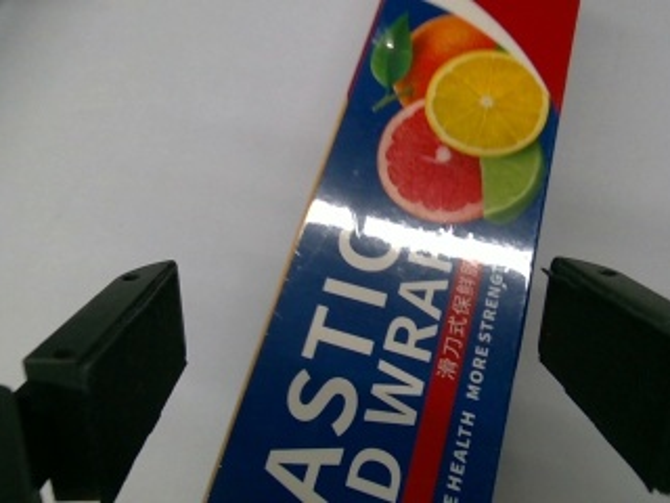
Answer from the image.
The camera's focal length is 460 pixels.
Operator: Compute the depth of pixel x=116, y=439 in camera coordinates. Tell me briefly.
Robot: 65 mm.
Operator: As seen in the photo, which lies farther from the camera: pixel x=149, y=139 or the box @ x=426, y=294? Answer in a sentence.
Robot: Pixel x=149, y=139 is the farther one.
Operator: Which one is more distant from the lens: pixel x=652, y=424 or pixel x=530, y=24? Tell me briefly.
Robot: Pixel x=530, y=24, by depth.
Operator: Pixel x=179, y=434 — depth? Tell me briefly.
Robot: Looks like 145 mm.
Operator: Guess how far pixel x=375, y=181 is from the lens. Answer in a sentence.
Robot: It's about 107 mm away.
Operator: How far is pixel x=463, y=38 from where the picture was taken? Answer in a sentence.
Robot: I'd estimate 120 mm.
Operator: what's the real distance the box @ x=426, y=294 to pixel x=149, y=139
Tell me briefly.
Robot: Roughly 141 mm in a straight line.
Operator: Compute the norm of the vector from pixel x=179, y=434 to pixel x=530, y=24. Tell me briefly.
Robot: Around 158 mm.
